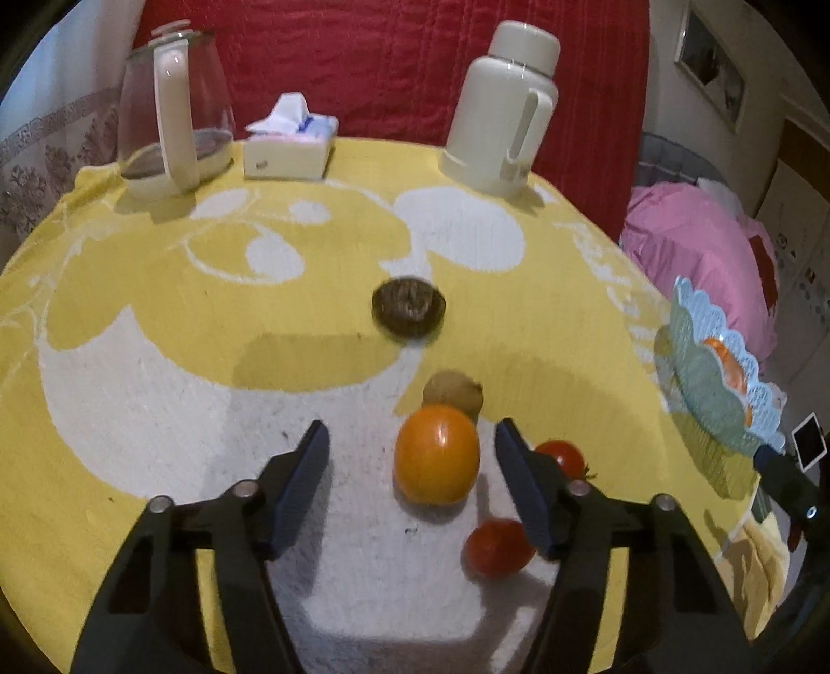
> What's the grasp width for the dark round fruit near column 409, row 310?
4 centimeters
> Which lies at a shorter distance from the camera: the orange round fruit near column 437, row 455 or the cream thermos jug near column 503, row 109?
The orange round fruit
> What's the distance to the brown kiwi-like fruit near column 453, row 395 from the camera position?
14 centimeters
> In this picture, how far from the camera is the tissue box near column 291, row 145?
27 centimeters
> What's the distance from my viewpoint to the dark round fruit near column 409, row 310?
18 centimeters
